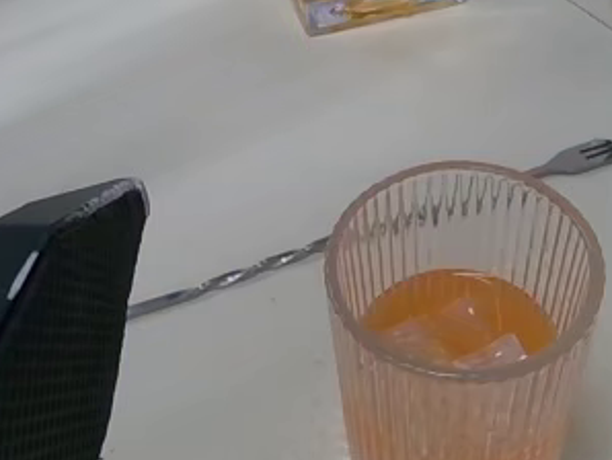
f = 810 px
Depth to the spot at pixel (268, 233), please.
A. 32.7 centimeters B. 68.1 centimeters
A.

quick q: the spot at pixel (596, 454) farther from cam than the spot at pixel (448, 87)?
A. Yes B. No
B.

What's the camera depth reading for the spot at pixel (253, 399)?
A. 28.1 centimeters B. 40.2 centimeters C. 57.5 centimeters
A.

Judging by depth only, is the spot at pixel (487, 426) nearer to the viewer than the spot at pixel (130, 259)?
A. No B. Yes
A.

